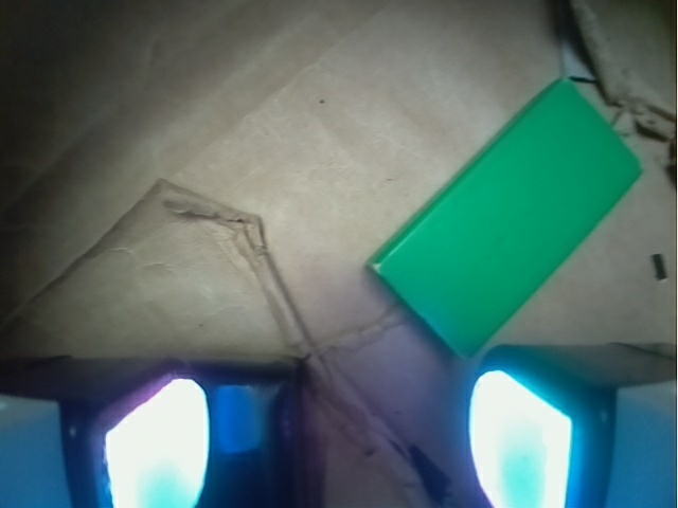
Question: If you stretched a string from pixel [390, 105] straight to pixel [601, 107], how long would it be? I need it in inches. Just the number.
Answer: 2.3

Question: Depth of pixel [29, 126] from the viewer? I need it in inches. Just the number.
Answer: 2.9

Question: Please estimate how far pixel [462, 191] lies from pixel [377, 377]. I need it in inches. Just the number.
Answer: 1.9

Question: In the actual world, pixel [123, 180] is how far from pixel [29, 126]? I need it in inches. Just the number.
Answer: 0.9

Question: the camera and pixel [390, 105] more than 5.9 inches apart?
Answer: No

Question: From the camera, how far is pixel [462, 191]? I need it in inches. Just the number.
Answer: 2.9

